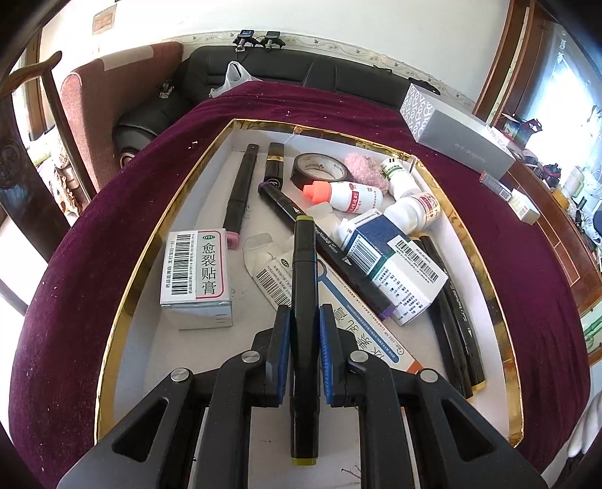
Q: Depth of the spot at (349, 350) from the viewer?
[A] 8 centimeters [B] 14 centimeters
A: A
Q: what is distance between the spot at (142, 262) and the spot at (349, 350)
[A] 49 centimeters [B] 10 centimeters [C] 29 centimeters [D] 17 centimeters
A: B
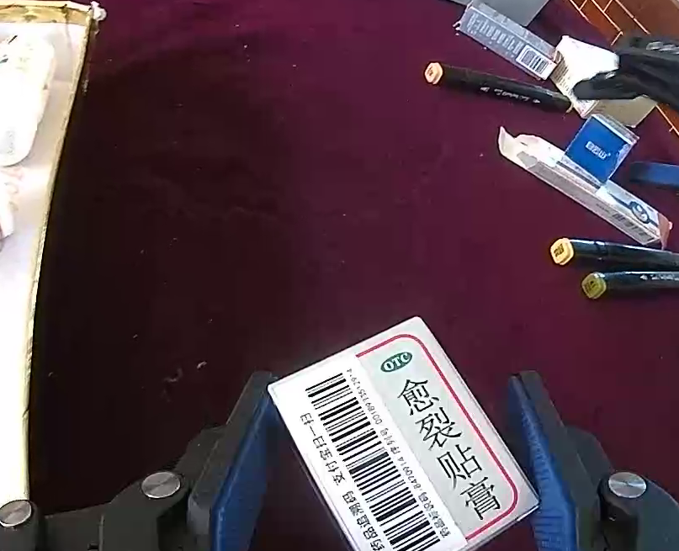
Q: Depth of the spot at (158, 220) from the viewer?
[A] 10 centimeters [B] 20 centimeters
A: B
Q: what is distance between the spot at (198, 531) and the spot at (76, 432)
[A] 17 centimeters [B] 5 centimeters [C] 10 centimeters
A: C
